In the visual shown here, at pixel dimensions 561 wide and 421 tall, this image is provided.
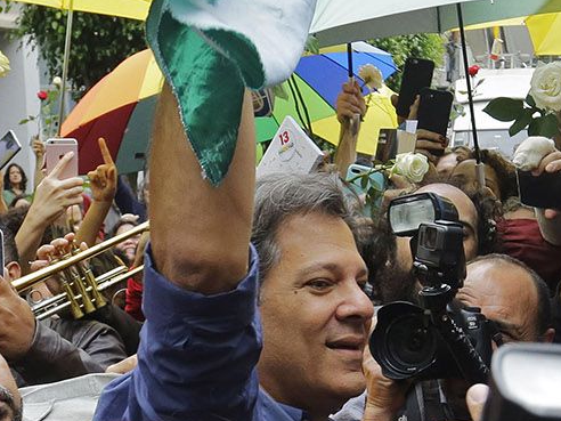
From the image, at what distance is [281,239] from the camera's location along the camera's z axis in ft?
8.14

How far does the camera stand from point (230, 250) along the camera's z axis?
5.38 feet

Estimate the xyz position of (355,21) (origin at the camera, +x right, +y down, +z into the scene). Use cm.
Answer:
(29, -72, 466)

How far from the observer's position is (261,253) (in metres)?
2.49

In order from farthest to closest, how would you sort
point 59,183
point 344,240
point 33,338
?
point 59,183, point 33,338, point 344,240

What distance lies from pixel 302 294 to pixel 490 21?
4.29m

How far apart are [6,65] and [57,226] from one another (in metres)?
1.12

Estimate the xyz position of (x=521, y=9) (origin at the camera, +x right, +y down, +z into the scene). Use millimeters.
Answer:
(1198, -996, 6018)

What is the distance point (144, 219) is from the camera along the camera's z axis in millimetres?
6694

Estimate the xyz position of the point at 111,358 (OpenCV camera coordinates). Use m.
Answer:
(-0.59, 0.52, 4.28)

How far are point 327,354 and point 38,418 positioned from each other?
3.55ft

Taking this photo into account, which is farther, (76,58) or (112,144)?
(76,58)

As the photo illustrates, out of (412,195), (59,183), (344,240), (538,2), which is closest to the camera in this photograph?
(344,240)

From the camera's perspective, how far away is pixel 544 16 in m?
7.40

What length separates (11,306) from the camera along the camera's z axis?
142 inches

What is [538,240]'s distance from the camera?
193 inches

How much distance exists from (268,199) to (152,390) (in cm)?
78

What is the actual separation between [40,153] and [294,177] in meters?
3.84

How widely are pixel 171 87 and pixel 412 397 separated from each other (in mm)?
1828

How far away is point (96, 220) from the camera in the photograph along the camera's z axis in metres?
5.14

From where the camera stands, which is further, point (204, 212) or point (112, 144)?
point (112, 144)

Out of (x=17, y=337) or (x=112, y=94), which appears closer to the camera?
(x=17, y=337)

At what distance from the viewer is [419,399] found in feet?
10.2
